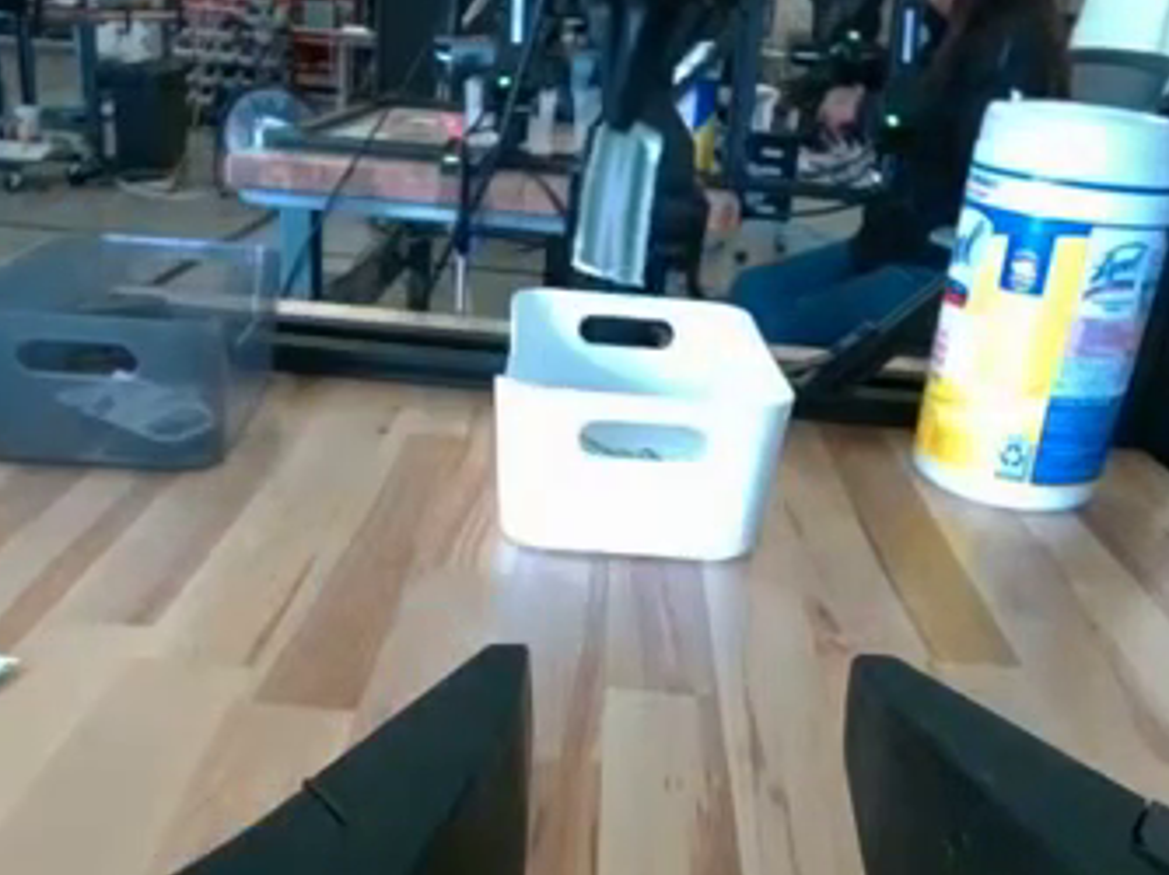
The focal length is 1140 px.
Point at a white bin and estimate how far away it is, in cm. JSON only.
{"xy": [666, 432], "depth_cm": 52.3}
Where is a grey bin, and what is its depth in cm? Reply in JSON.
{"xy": [117, 327], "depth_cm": 53.8}
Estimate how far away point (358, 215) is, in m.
1.868
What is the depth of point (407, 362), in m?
0.755
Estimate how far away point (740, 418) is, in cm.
51.3
